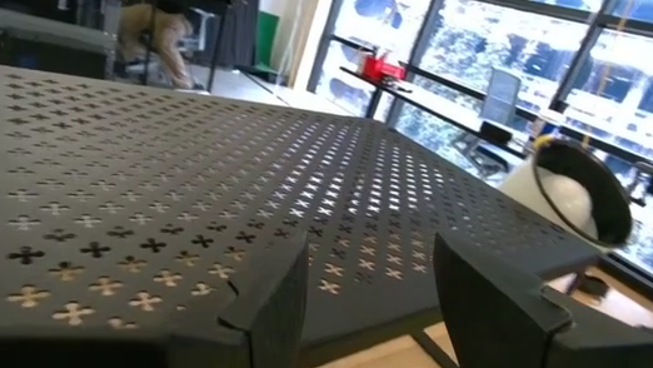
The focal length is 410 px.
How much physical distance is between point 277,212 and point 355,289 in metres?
0.051

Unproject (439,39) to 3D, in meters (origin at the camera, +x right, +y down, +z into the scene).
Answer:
(1.076, -1.374, 3.808)

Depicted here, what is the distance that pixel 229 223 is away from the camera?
0.151 m

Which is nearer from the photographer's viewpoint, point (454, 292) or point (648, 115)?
point (454, 292)

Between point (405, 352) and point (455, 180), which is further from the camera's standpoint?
point (405, 352)

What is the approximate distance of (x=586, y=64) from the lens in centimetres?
294.5

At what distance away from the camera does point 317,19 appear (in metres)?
4.584

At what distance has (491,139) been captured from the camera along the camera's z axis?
2084 mm

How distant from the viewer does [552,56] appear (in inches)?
122.68

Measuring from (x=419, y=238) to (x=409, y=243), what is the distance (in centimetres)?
1.0

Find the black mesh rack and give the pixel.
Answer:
[180, 188]

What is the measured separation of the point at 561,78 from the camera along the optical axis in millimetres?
3073

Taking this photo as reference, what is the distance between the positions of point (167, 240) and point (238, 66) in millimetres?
4676

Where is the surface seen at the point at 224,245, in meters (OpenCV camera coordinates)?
(-0.034, 0.021, 0.137)

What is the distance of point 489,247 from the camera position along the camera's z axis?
0.198m

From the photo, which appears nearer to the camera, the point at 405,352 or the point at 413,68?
the point at 405,352

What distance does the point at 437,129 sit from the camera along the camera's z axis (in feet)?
12.124

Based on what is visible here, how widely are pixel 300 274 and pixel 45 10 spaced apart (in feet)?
9.685
